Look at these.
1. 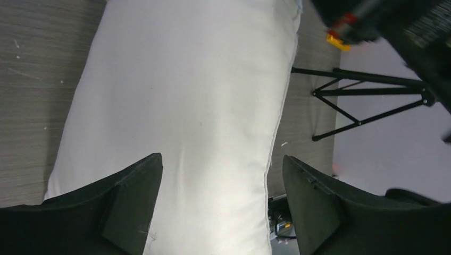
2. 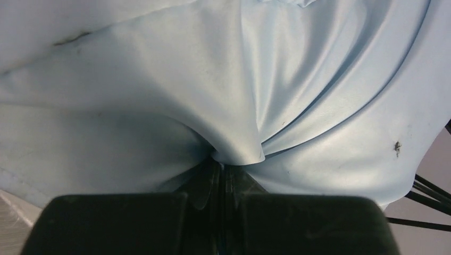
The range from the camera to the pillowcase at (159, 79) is 10.8 cm.
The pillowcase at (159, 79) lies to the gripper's left.
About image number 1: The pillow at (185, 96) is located 7.4 cm from the end effector's fingertips.
